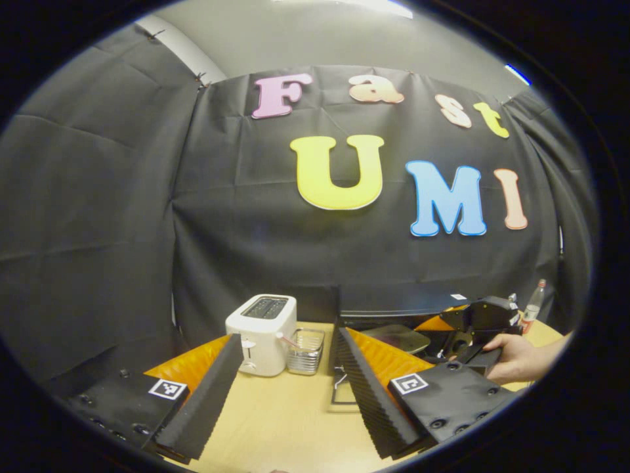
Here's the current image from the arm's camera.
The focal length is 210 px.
**Question:** What is the depth value of the white toaster at pixel (262, 331)?
**Answer:** Roughly 37.0 cm.

**Question:** Please report the distance between the lens and the oven at pixel (387, 306).
**Answer:** Roughly 41.7 cm.

**Question:** I'm trying to figure out how much farther back the surface at (354, 209) is than the surface at (382, 380). Any idea?
**Answer:** Roughly 64.1 cm.

**Question:** Tell me the distance from the camera to the surface at (178, 254).
**Answer:** Roughly 71.2 cm.

**Question:** camera to the surface at (388, 298) distance pls
**Answer:** Roughly 46.8 cm.

**Question:** Does the surface at (170, 342) appear deeper in the image than the surface at (443, 302)? Yes or no?
**Answer:** Yes.

**Question:** Can you estimate how far the oven at pixel (387, 306) is from the white toaster at pixel (262, 331)?
**Answer:** Roughly 26.9 cm.

**Question:** Tell me the distance from the camera to the surface at (189, 269).
**Answer:** Roughly 71.6 cm.

